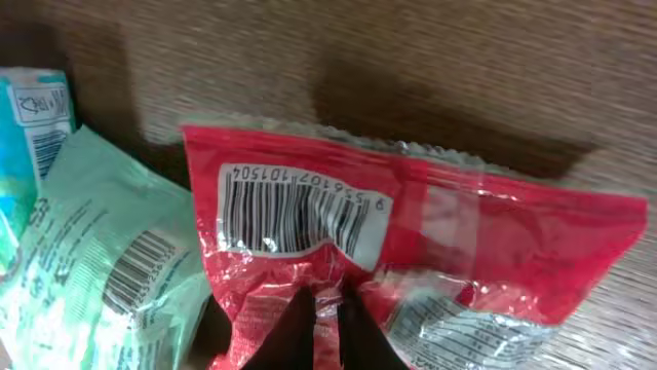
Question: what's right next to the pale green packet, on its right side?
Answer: a shiny red packet is just to the right of it.

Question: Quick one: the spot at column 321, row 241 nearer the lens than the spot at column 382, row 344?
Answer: no

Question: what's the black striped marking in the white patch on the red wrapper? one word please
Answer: barcode

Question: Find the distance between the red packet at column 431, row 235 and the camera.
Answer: It's about 3.4 inches away.

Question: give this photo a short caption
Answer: shiny packets on a brown surface

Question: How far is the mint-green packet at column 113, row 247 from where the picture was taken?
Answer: I'd estimate 4.1 inches.

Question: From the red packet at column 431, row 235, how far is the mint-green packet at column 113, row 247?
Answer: I get 3.8 inches.

